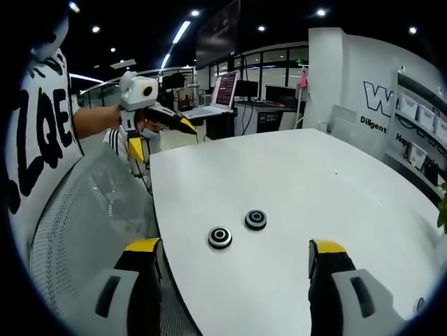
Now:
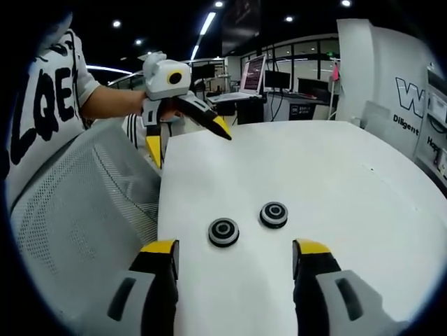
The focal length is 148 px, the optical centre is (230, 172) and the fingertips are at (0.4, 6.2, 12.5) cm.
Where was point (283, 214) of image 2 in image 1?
[263, 219]
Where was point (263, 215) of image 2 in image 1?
[248, 220]
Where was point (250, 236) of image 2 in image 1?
[240, 239]
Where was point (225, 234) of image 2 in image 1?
[222, 239]
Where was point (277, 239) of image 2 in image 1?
[261, 240]
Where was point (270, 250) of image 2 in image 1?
[257, 250]
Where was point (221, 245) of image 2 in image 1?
[219, 248]
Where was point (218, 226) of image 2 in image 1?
[216, 232]
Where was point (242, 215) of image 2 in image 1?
[230, 221]
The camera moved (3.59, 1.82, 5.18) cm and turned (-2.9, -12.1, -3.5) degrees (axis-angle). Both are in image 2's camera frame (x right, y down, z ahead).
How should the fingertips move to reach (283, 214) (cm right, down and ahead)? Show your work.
Match in image 1: (263, 219)
Lens distortion: too large to triangulate
Depth by eye: about 21.0 cm
Right of the camera: about 8.1 cm
Down from the camera: about 6.4 cm
Offset = (right, down, depth) - fingertips = (8.1, 6.4, 21.0) - (0.4, 6.2, 12.5) = (7.7, 0.2, 8.5) cm
Between the fingers? no
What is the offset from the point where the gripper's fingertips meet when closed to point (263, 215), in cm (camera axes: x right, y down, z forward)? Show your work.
Match in image 1: (248, 220)
Lens distortion: too large to triangulate
Depth by eye: about 21.3 cm
Right of the camera: about 5.1 cm
Down from the camera: about 6.4 cm
Offset = (right, down, depth) - fingertips = (5.1, 6.4, 21.3) - (0.4, 6.2, 12.5) = (4.7, 0.2, 8.8) cm
Between the fingers? no
